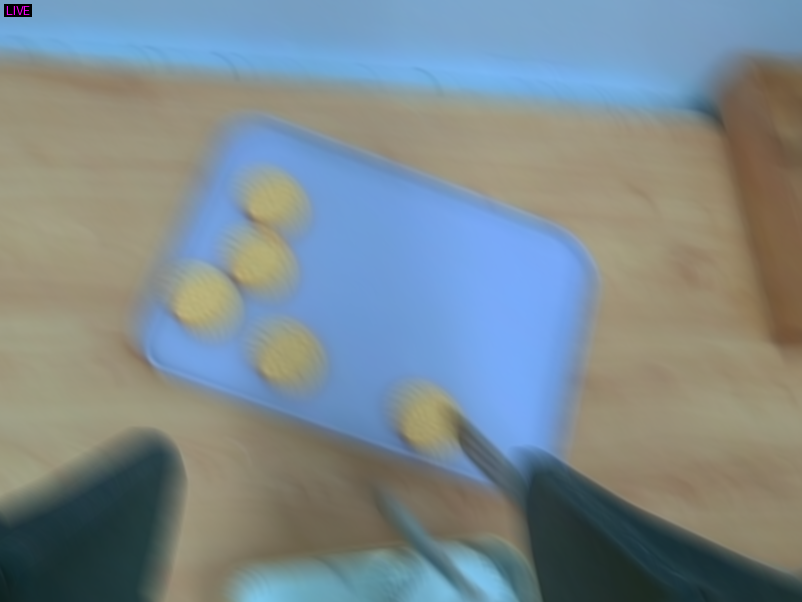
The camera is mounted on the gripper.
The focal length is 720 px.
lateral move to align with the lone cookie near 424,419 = Right by 5.1 centimetres
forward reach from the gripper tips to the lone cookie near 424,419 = 21.5 centimetres
